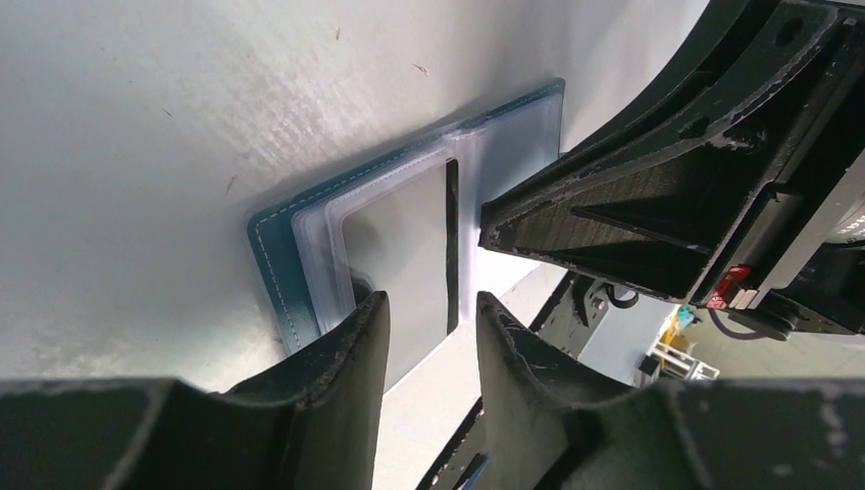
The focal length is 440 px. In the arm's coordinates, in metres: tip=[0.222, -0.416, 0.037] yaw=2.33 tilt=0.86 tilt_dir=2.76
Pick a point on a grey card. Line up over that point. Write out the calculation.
Grey card: at (403, 245)
Going straight down, the gripper lands at: (382, 270)
Offset right in the image ≈ 0.010 m
Offset up in the image ≈ 0.007 m
Image right, in the arm's axes = (cos(yaw), sin(yaw)) = (cos(2.33), sin(2.33)) = (-0.688, 0.725)
Image up, in the arm's axes = (-sin(yaw), cos(yaw)) = (-0.725, -0.688)
Move = offset right · image right + offset up · image up = 0.010 · (-0.688, 0.725) + 0.007 · (-0.725, -0.688) = (-0.012, 0.002) m
Target = tip + move = (0.222, -0.416) + (-0.012, 0.002) = (0.210, -0.414) m
Length of the move = √((-0.012)² + 0.002²) = 0.012 m
Lined up before the move (within 0.02 m)? 0.012 < 0.02, so yes
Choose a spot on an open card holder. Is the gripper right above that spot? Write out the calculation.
Open card holder: at (267, 245)
Going straight down, the gripper lands at: (382, 270)
Offset right in the image ≈ -0.039 m
Offset up in the image ≈ 0.029 m
Image right, in the arm's axes = (cos(yaw), sin(yaw)) = (cos(2.33), sin(2.33)) = (-0.688, 0.725)
Image up, in the arm's axes = (-sin(yaw), cos(yaw)) = (-0.725, -0.688)
Move = offset right · image right + offset up · image up = -0.039 · (-0.688, 0.725) + 0.029 · (-0.725, -0.688) = (0.006, -0.048) m
Target = tip + move = (0.222, -0.416) + (0.006, -0.048) = (0.228, -0.464) m
Length of the move = √(0.006² + (-0.048)²) = 0.048 m
Lined up (within 0.02 m)? 0.048 ≥ 0.02, so no
